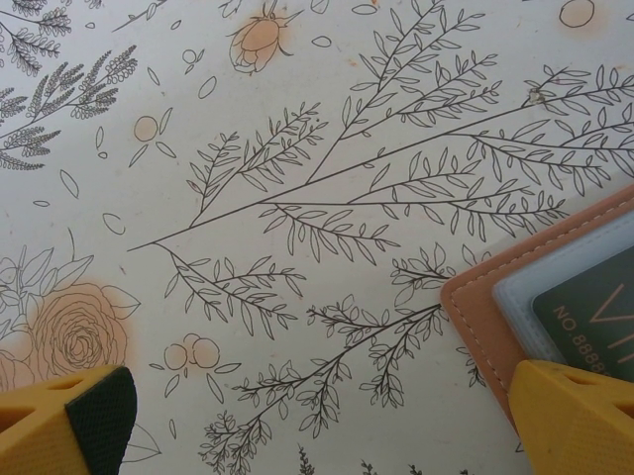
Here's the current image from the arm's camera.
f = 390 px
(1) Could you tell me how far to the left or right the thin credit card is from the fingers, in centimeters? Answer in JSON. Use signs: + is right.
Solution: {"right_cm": 6.0}
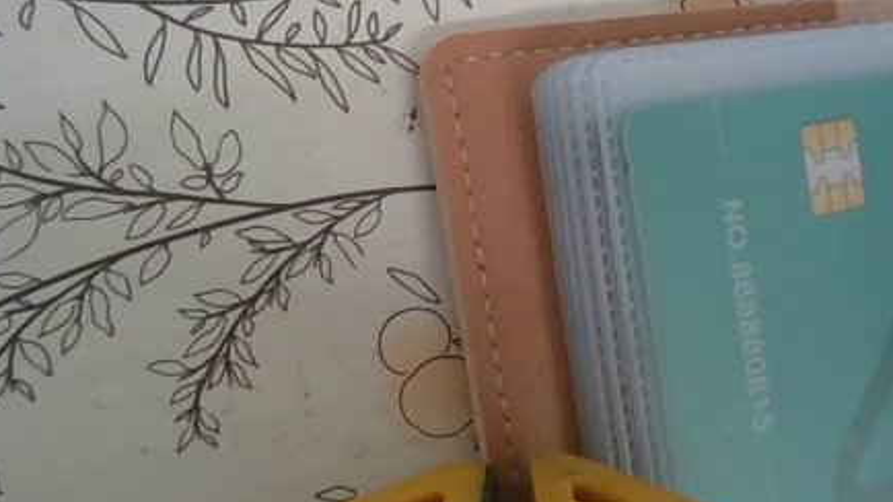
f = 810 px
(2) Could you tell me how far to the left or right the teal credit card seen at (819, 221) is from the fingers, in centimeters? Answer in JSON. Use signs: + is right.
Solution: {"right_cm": 3.7}
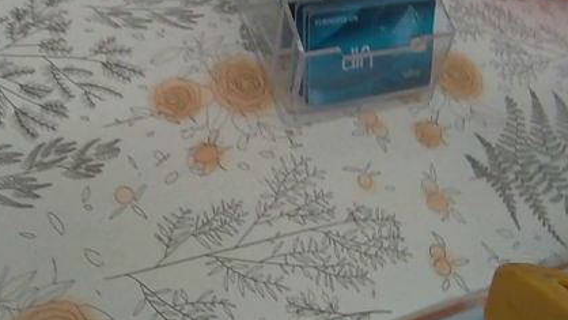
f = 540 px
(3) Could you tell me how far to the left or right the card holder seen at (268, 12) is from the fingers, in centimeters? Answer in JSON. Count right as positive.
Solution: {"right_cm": 2.6}
